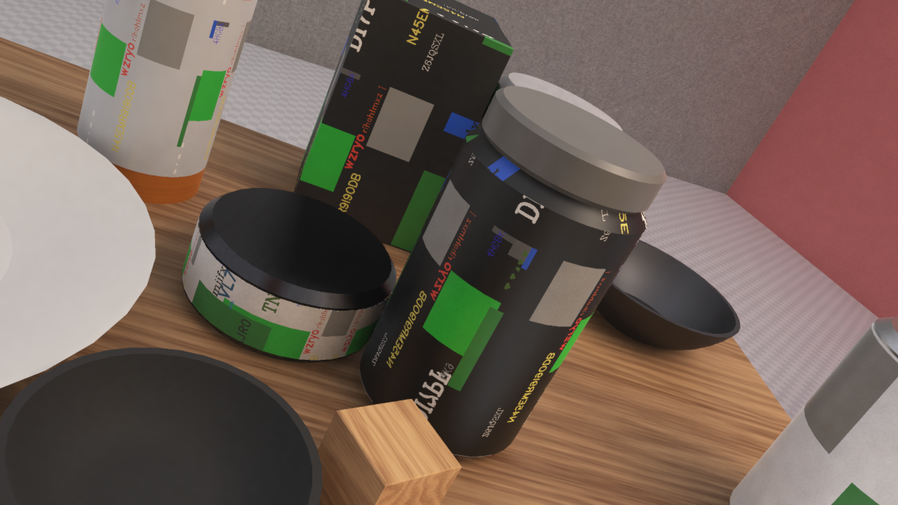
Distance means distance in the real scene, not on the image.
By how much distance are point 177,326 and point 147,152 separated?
3.70 inches

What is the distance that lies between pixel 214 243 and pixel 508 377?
121 millimetres

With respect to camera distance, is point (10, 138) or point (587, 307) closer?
point (587, 307)

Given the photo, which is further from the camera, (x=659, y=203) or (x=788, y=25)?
(x=788, y=25)

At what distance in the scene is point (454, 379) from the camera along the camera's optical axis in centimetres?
26.2

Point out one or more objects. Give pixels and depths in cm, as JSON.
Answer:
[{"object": "block", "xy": [384, 457], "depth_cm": 22.4}, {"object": "jar", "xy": [509, 267], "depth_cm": 24.2}]

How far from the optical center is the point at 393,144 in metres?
0.383

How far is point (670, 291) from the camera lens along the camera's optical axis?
493mm

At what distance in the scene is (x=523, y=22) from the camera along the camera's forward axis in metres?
3.015

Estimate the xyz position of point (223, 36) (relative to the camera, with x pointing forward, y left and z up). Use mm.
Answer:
(319, 97, 93)

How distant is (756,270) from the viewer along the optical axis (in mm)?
2989

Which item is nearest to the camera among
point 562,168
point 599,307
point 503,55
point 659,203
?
point 562,168

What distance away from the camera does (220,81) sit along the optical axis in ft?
1.096

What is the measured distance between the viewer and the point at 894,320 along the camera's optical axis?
293mm

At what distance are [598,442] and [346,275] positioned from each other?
0.139 meters

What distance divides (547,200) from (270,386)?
12.6cm

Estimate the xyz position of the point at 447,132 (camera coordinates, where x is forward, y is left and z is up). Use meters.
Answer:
(0.383, 0.001, 0.062)

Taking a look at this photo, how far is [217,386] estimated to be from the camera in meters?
0.237
